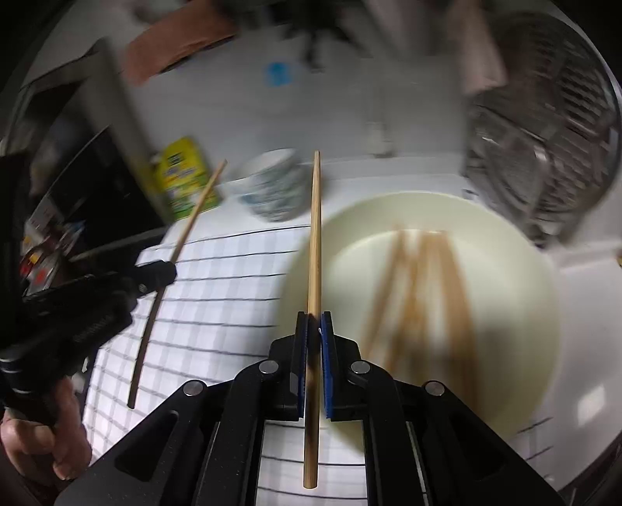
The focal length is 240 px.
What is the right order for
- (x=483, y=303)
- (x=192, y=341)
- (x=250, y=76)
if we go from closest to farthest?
1. (x=483, y=303)
2. (x=192, y=341)
3. (x=250, y=76)

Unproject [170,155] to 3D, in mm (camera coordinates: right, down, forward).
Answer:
(-310, -240, 416)

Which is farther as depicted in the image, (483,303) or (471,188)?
(471,188)

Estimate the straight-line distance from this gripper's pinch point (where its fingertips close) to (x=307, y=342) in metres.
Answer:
0.023

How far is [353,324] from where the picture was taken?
239mm

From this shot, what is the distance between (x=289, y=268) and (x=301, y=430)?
0.165m

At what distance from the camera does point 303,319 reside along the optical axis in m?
0.111

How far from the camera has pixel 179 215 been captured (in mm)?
497

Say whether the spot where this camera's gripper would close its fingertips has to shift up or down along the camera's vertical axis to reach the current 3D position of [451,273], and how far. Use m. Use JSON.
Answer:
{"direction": "up", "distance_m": 0.027}

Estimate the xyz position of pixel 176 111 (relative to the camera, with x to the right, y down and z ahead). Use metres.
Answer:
(-0.272, -0.308, 0.350)

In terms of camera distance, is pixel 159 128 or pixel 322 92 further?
pixel 159 128

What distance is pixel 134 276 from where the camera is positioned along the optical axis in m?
0.118

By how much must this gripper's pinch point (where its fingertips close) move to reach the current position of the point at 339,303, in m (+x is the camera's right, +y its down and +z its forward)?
(0.029, 0.005, 0.129)

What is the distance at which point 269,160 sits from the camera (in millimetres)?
393

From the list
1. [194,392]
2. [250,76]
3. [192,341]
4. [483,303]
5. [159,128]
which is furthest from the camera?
[159,128]

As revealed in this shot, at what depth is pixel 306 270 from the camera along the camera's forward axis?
255mm

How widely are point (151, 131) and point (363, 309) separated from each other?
21.44 inches

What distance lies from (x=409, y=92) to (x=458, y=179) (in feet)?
0.658

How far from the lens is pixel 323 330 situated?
10.4cm

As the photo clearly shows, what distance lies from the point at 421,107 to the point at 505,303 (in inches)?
13.83

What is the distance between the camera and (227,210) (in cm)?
47.5

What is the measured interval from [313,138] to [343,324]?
34.2 centimetres

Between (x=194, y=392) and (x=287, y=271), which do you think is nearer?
(x=194, y=392)

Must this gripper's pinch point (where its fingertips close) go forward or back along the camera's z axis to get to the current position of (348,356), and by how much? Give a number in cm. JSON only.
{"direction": "back", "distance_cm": 4.0}

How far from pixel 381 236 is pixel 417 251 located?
0.052m

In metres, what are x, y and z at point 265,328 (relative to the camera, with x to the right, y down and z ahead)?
(-0.057, 0.077, 0.282)

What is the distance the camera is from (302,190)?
1.264 ft
